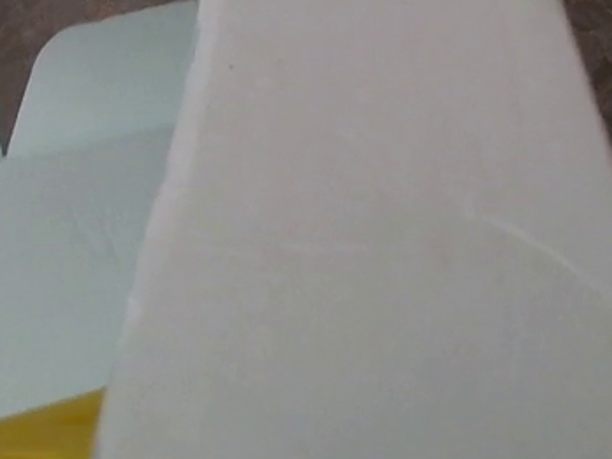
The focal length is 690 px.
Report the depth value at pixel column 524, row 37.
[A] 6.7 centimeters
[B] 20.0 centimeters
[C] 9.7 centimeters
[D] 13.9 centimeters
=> [A] 6.7 centimeters
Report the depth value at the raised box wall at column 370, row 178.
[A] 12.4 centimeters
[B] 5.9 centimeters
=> [B] 5.9 centimeters
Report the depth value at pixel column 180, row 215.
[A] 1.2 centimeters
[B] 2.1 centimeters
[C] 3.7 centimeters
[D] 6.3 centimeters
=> [D] 6.3 centimeters
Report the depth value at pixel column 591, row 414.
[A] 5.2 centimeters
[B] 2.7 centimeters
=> [A] 5.2 centimeters
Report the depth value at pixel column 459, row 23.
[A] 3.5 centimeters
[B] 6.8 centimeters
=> [B] 6.8 centimeters
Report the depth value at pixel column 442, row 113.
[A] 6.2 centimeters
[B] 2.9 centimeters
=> [A] 6.2 centimeters
